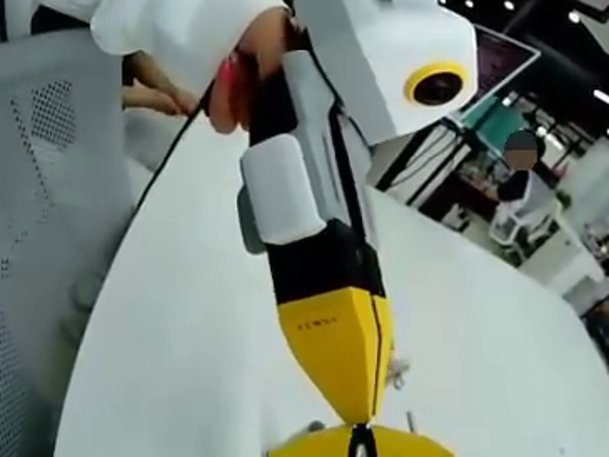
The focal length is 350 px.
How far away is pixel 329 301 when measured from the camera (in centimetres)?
10.6

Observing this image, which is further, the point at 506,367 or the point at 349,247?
the point at 506,367

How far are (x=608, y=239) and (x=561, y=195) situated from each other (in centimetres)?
79.9

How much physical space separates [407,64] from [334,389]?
0.401 feet

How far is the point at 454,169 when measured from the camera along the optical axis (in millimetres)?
2153

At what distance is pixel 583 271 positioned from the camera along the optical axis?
2653 mm

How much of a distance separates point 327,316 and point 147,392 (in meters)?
0.162

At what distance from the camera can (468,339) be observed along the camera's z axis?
0.429 metres

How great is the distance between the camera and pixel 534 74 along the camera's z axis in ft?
4.890

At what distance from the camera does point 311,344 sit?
108 millimetres

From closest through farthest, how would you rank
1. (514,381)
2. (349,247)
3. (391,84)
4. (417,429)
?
1. (349,247)
2. (391,84)
3. (417,429)
4. (514,381)

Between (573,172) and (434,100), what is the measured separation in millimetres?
5870

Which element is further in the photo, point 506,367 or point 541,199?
point 541,199

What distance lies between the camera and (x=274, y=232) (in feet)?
0.356

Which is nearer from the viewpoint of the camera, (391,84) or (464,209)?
(391,84)

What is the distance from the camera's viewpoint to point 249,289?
311mm

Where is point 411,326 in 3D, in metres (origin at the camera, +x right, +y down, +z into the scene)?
(0.124, 0.113, 0.389)

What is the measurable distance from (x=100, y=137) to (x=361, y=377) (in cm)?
25.3

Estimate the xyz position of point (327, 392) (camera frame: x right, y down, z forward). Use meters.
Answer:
(0.007, 0.053, 0.107)

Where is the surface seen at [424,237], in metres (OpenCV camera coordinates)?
(0.209, 0.013, 0.597)

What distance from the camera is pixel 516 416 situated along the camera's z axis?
0.353 meters

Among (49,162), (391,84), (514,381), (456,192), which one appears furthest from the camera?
(456,192)

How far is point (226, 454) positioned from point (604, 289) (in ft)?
13.363
